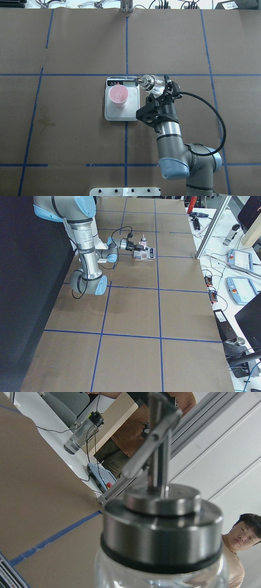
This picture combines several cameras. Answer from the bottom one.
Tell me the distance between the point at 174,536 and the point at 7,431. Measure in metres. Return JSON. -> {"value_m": 0.554}
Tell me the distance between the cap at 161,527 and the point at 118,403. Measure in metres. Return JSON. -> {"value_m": 1.218}
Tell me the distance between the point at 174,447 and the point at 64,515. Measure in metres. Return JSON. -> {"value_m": 0.327}
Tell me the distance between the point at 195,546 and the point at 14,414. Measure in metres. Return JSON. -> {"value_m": 0.686}
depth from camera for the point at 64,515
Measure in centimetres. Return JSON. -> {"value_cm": 48.6}
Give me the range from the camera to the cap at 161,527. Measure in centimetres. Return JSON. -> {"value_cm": 16.0}
